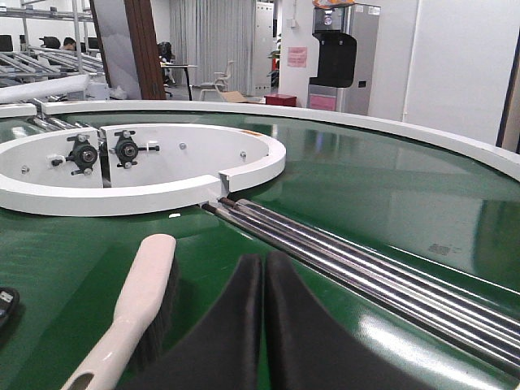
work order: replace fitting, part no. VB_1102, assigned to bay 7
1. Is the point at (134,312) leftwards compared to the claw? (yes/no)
yes
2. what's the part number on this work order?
VB_1102
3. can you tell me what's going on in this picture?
it's a view over a shiny dark green surface with long metal rods, a curved white rim with two dark valve-like fittings, and a room with white walls and grey curtains or panels behind it.
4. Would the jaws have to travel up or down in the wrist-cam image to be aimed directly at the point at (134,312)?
down
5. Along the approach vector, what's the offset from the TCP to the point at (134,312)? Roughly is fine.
6 in
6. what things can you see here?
metal rods, curved white rims, dark round fittings, a pale rounded bar, white walls
